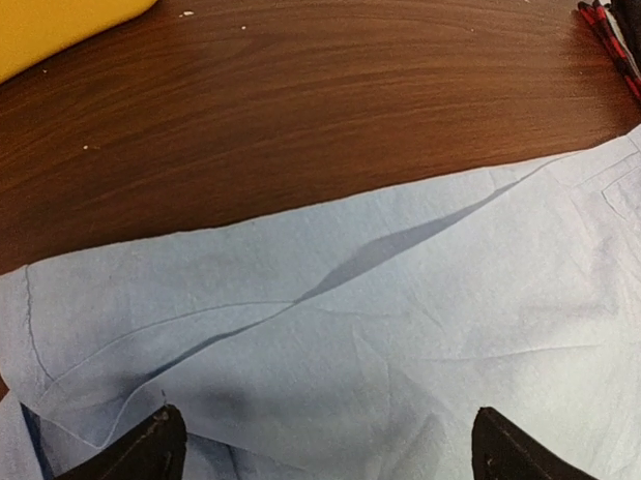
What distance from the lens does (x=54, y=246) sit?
0.156m

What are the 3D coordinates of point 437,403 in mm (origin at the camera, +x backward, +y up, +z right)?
(-137, -73, 52)

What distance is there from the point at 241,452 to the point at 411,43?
0.962 feet

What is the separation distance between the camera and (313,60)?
22.1 centimetres

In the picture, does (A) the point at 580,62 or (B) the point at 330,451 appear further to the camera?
(A) the point at 580,62

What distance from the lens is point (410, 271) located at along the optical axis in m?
0.165

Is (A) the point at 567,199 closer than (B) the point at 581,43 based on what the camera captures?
Yes

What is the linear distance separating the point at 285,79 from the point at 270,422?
0.199 meters

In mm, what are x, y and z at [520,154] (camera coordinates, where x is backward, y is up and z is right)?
(-218, 63, 144)

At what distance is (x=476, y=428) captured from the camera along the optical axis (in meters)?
0.087

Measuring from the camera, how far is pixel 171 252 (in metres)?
0.149

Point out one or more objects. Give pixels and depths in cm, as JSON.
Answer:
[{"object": "cloth", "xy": [348, 334], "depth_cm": 14.5}]

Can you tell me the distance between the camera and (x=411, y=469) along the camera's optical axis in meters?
0.126

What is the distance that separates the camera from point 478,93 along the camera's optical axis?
0.766 feet

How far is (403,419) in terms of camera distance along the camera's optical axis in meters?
0.133

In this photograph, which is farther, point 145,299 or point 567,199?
point 567,199

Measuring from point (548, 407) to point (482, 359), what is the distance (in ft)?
0.179

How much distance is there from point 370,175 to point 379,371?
0.351 feet
